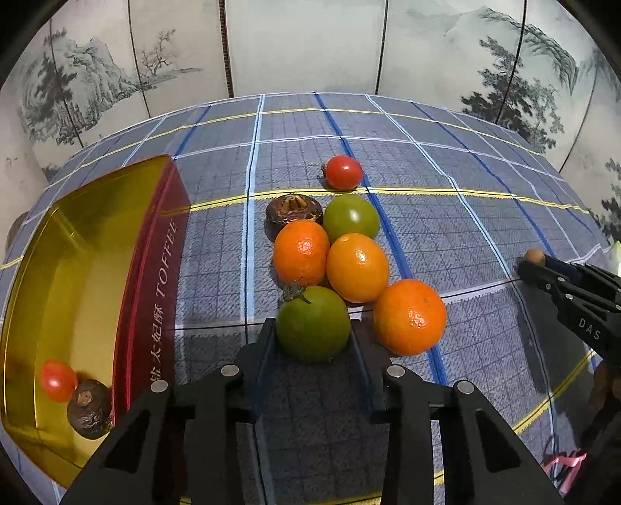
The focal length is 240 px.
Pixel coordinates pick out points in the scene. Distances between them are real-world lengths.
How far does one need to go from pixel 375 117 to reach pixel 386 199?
0.216 meters

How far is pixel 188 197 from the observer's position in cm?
19.4

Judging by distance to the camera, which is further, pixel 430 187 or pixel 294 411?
pixel 430 187

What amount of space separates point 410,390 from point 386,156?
24.2 cm

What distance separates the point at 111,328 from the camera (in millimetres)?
119

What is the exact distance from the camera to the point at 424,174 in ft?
0.729

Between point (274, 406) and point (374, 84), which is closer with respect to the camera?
point (274, 406)

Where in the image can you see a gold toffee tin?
[82,280]

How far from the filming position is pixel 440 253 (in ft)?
0.528

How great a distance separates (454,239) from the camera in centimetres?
17.0

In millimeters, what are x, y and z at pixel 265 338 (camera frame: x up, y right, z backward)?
(-32, -19, -96)

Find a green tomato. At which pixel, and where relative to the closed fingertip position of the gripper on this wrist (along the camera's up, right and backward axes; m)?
[313,323], offset (0.010, 0.001, 0.034)

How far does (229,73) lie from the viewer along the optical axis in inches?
21.70

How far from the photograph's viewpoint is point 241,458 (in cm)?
8.6

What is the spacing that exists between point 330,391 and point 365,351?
0.133ft

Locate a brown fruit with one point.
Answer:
(88,414)

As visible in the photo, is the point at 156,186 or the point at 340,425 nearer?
the point at 340,425

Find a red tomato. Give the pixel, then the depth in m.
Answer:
[342, 172], 0.179 m

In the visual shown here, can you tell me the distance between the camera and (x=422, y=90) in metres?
0.604

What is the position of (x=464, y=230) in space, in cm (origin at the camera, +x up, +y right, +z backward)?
(2.9, 13.5, -17.7)

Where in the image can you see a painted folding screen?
(303,47)

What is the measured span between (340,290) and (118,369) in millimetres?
111
